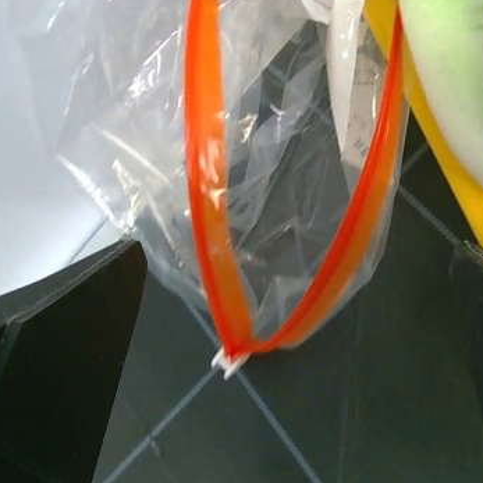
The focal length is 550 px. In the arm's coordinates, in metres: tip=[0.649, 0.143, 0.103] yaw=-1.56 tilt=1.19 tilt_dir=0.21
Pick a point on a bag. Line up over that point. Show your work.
Bag: at (212, 84)
Spot straight below the gripper: (383, 286)
Error right in the image ≈ -0.028 m
Error up in the image ≈ 0.057 m
Image right, in the arm's axes = (cos(yaw), sin(yaw)) = (cos(-1.56), sin(-1.56)) = (0.011, -1.000)
Image up, in the arm's axes = (-sin(yaw), cos(yaw)) = (1.000, 0.011)
Move = error right · image right + error up · image up = -0.028 · (0.011, -1.000) + 0.057 · (1.000, 0.011) = (0.057, 0.029) m
Target = tip + move = (0.649, 0.143) + (0.057, 0.029) = (0.706, 0.172) m
Length of the move = √(0.057² + 0.029²) = 0.064 m
Lined up before moving (within 0.02 m)? 0.064 ≥ 0.02, so no
